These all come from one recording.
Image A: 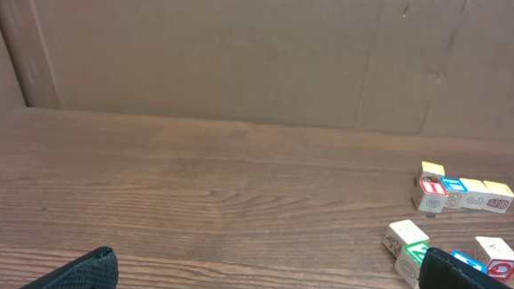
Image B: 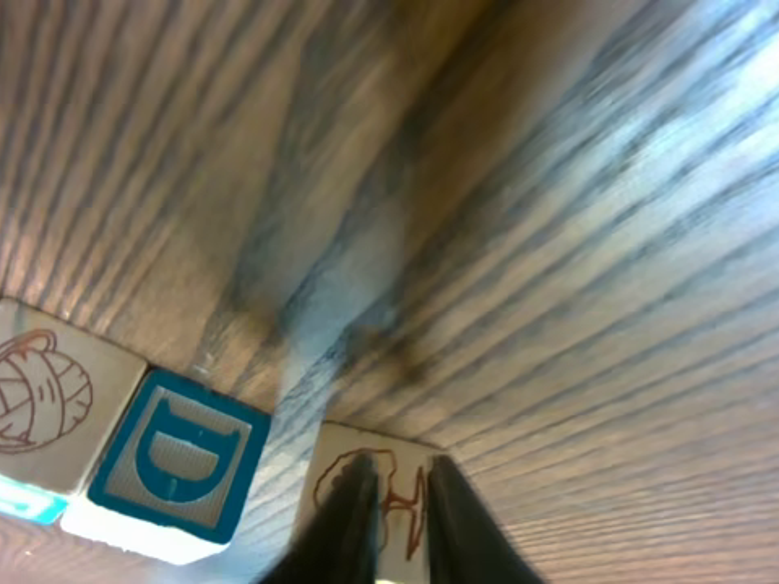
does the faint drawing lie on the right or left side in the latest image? left
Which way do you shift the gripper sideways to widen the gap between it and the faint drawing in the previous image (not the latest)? left
